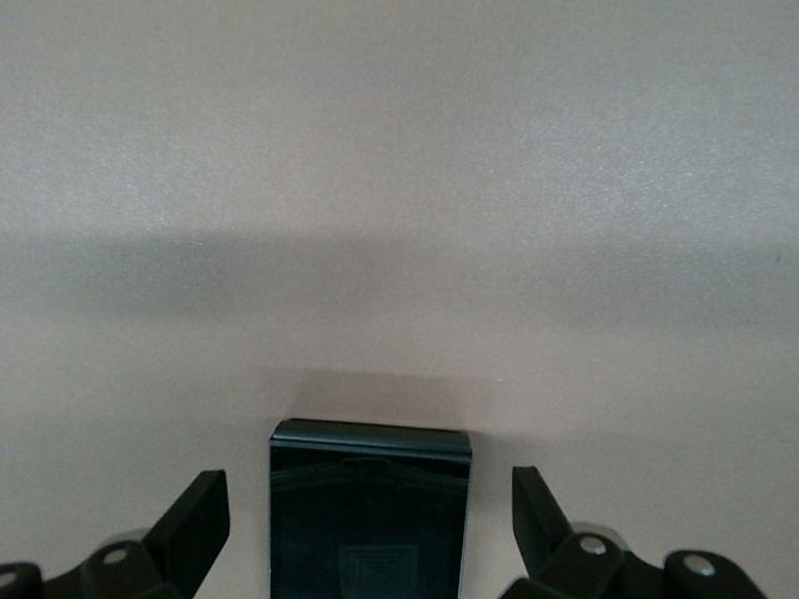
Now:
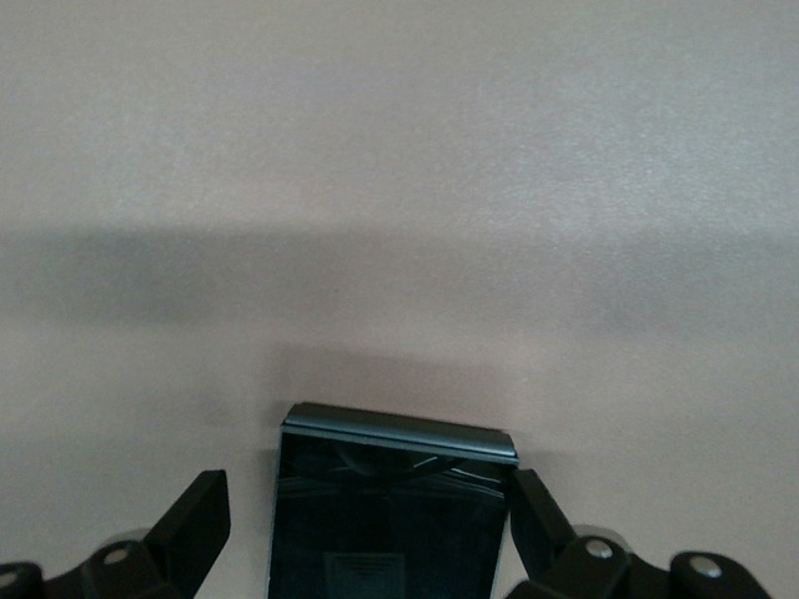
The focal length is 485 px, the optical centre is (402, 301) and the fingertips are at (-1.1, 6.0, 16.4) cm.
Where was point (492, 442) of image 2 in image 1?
[453, 443]
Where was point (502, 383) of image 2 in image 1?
[479, 386]
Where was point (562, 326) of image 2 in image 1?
[533, 333]
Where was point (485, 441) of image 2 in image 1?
[448, 442]
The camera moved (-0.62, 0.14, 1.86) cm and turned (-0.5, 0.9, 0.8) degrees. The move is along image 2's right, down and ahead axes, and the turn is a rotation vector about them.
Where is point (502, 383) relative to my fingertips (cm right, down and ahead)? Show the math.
Same point in image 1: (479, 386)
Lens distortion: small
With the camera's turn undone = (479, 386) rotated by (0.5, -0.9, -0.8) degrees = (472, 380)
Shift in x = 472 - 502 = -30 px
Pixels from centre = 472 - 402 = 70 px
Depth = (focal length * move right - pixels from centre * move ahead) / shift = (485 * (-0.62) - 70 * 1.86) / (-30) = (-300.7 - 130.2) / (-30) = -430.9 / (-30) = 14.4 cm
Right of the camera = (x - centre x) * depth / focal length = (502 - 402) * 14.4 / 485 = 3.0 cm
Down from the camera = (y - centre y) * depth / focal length = (383 - 301) * 14.4 / 485 = 2.4 cm
From the fingertips = (right, down, depth) - fingertips = (3.0, 2.4, 14.4) - (-1.1, 6.0, 16.4) = (4.1, -3.6, -2.0) cm
Between the fingers? no
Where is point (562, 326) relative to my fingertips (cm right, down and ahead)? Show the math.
Same point in image 1: (533, 333)
Lens distortion: small
With the camera's turn undone = (533, 333) rotated by (0.5, -0.9, -0.8) degrees = (525, 327)
Shift in x = 525 - 562 = -37 px
Pixels from centre = 525 - 402 = 123 px
Depth = (focal length * move right - pixels from centre * move ahead) / shift = (485 * (-0.62) - 123 * 1.86) / (-37) = (-300.7 - 228.78) / (-37) = -529.48 / (-37) = 14.3 cm
Right of the camera = (x - centre x) * depth / focal length = (562 - 402) * 14.3 / 485 = 4.7 cm
Down from the camera = (y - centre y) * depth / focal length = (326 - 301) * 14.3 / 485 = 0.7 cm
From the fingertips = (right, down, depth) - fingertips = (4.7, 0.7, 14.3) - (-1.1, 6.0, 16.4) = (5.8, -5.3, -2.1) cm
Between the fingers? no
